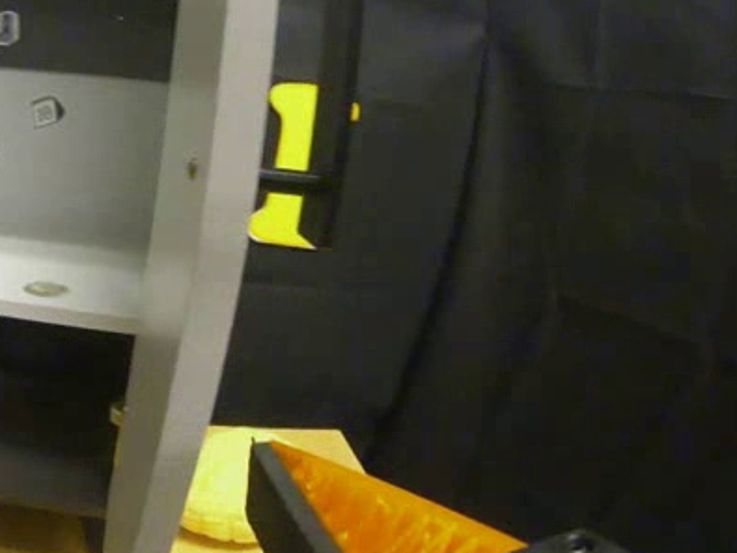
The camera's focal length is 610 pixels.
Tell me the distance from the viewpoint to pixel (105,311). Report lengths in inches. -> roughly 16.9 in
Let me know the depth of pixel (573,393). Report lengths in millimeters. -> roughly 1010 mm
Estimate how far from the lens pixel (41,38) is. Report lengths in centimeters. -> roughly 53.1 cm
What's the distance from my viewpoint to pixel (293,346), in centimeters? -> roughly 117.1 cm
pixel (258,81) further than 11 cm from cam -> yep
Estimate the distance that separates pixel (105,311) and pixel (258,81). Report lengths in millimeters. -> roughly 328 mm
